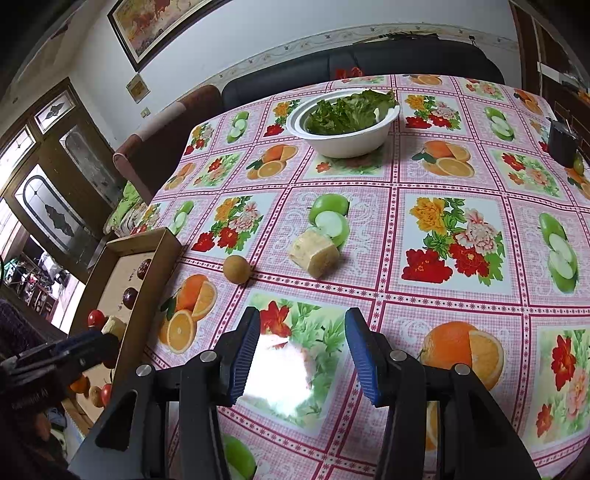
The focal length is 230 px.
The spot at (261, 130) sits 380 mm from the camera.
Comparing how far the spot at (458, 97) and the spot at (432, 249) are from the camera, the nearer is the spot at (432, 249).
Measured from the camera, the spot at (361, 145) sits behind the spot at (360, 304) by 70 mm.
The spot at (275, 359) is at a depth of 156 mm.
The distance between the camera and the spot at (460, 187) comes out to 183 mm.
